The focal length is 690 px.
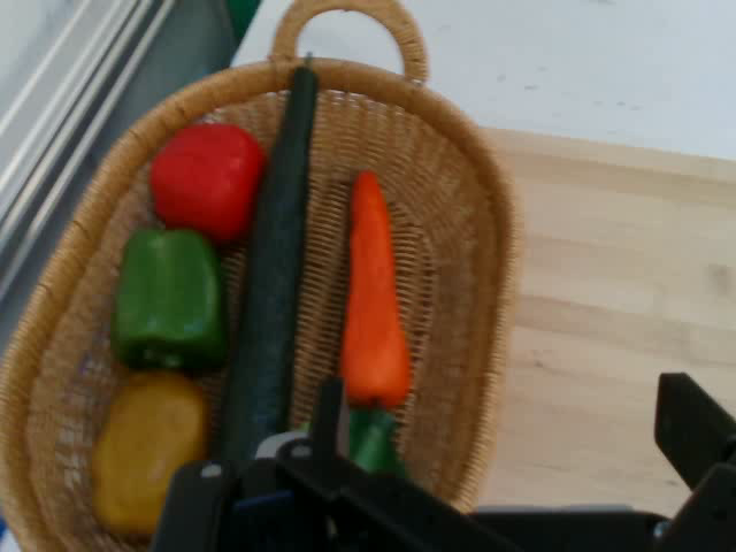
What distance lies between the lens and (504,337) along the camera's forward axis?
37.4cm

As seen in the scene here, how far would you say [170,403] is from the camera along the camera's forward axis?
390 millimetres

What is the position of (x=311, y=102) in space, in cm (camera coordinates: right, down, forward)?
(-3.8, -11.3, 45.6)

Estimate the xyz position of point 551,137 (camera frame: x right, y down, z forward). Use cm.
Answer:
(14.0, -10.6, 53.5)

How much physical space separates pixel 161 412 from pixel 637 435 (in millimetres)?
279

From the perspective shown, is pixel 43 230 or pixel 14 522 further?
pixel 43 230

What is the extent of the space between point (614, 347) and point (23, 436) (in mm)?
354

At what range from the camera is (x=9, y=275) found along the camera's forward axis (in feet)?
1.872

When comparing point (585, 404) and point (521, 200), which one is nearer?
point (585, 404)

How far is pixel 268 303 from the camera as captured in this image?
1.350 ft

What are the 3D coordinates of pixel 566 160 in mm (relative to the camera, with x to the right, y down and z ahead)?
(148, -87, 525)

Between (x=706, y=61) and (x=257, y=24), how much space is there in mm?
381

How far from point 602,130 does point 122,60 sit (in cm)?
44.2

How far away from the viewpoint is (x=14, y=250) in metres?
0.572

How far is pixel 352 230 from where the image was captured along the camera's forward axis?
0.463 metres

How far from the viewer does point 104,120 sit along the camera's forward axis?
651mm

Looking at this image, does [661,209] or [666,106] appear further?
[666,106]

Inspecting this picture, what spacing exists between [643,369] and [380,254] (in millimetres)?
181

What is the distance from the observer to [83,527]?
14.71 inches

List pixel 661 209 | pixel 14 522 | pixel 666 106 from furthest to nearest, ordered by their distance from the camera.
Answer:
pixel 666 106
pixel 661 209
pixel 14 522

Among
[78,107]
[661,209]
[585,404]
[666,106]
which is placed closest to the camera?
[585,404]

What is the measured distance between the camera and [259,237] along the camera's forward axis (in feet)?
1.399

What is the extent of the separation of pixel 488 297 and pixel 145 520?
0.223 metres
